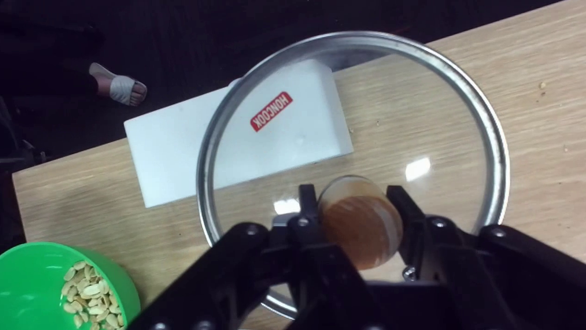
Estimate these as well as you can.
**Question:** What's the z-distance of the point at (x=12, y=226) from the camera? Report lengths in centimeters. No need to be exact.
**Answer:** 38 cm.

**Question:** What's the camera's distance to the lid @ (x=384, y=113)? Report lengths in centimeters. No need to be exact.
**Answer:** 30 cm.

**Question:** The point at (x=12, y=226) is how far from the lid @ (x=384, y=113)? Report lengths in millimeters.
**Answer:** 421 mm.

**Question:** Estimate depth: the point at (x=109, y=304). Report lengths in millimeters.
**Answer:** 331 mm.

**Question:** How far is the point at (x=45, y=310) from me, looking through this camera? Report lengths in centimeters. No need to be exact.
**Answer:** 33 cm.

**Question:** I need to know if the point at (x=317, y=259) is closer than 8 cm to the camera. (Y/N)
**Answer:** N.

